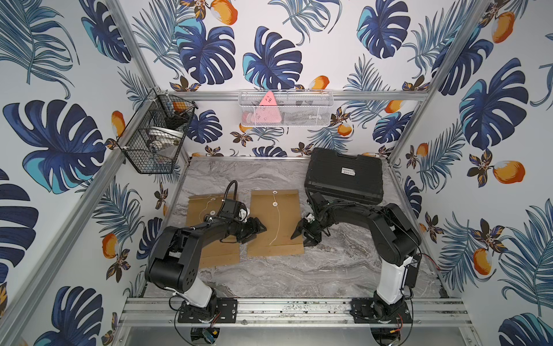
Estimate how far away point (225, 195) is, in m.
0.79
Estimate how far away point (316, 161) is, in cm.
113.3
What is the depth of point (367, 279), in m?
0.84
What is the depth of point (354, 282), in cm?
83.0
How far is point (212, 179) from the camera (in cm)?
115.2
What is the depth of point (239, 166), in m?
1.21
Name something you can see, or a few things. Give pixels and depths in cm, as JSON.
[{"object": "black plastic tool case", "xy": [360, 176], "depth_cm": 107.1}]
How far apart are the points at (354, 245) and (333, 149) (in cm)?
56.2
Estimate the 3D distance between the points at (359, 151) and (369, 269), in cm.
67.4
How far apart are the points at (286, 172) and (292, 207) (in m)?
0.23
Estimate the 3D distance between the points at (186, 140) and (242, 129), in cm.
32.7
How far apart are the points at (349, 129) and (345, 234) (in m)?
0.55
